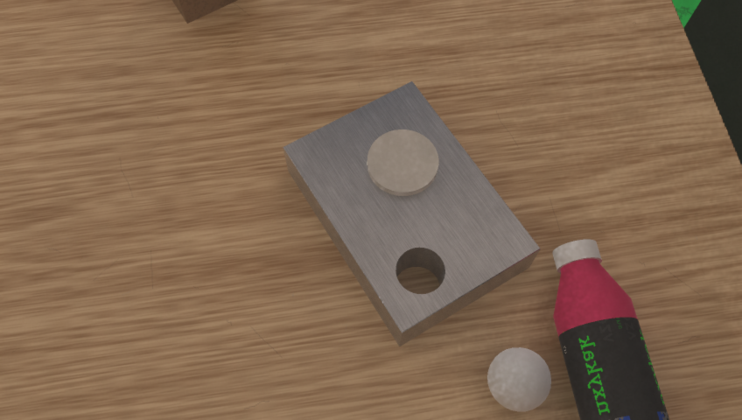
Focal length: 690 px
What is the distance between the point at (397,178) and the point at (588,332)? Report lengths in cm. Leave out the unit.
15.9
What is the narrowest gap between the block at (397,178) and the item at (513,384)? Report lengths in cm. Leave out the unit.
4.1
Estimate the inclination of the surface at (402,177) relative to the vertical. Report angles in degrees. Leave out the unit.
90
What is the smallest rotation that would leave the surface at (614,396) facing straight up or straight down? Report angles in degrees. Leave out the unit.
24
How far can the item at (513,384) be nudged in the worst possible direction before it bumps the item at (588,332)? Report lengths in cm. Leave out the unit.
1.2
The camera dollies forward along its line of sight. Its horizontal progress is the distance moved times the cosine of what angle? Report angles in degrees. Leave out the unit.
65
